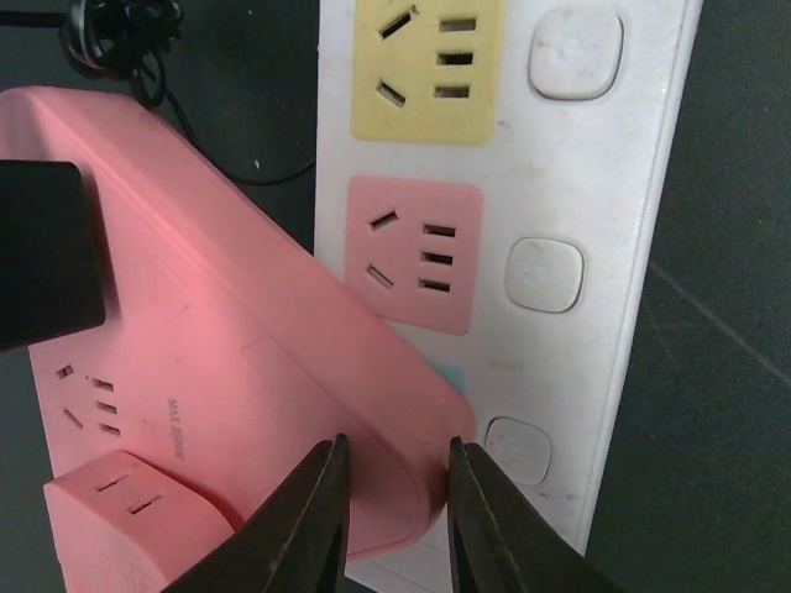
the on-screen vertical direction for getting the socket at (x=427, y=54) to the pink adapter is down
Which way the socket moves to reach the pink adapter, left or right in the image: left.
